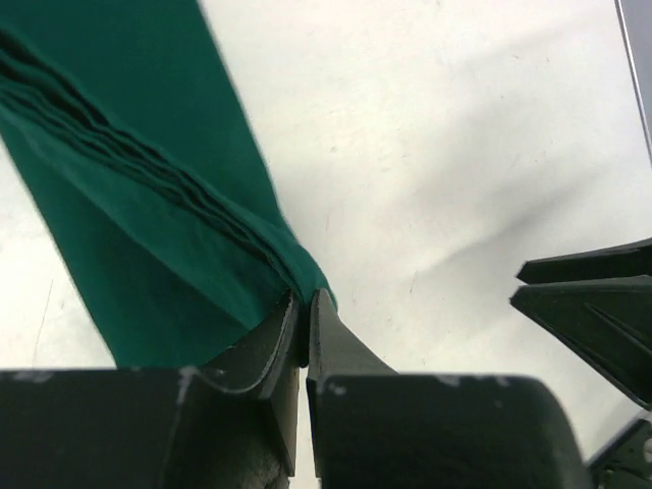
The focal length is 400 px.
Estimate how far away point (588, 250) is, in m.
0.459
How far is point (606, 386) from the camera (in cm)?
47.9
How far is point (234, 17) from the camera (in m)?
0.295
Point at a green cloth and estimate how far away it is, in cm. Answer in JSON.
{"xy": [125, 131], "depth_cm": 25.0}
